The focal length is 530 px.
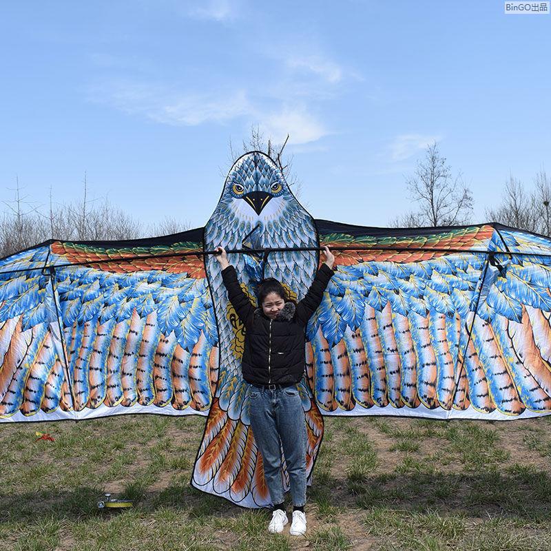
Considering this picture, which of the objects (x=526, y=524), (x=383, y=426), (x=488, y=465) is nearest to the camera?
(x=526, y=524)

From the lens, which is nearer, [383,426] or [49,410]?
[49,410]

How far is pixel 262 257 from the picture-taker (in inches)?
159

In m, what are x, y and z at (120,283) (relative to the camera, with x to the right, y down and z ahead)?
(-1.25, 0.06, 4.23)

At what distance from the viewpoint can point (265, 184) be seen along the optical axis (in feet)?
13.3

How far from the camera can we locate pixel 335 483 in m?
4.81

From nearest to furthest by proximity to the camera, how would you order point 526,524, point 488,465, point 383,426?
point 526,524, point 488,465, point 383,426

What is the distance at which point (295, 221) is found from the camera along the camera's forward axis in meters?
4.07

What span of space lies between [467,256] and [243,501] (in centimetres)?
254

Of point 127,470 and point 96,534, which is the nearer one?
point 96,534

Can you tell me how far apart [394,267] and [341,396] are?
3.51 feet

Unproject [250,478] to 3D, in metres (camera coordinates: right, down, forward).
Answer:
(-0.19, 1.56, 4.07)

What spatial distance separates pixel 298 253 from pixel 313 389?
42.0 inches

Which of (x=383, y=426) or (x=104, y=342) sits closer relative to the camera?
(x=104, y=342)

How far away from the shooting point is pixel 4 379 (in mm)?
4156

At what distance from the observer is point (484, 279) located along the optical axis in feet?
12.9

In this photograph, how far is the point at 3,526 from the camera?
164 inches

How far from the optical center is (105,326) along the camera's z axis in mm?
4184

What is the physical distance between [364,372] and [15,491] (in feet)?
11.5

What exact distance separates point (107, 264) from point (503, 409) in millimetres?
3225

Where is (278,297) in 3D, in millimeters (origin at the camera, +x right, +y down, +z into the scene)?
(22, 161, 3791)

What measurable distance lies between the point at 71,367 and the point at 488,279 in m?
3.30

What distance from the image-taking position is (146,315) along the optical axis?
418cm
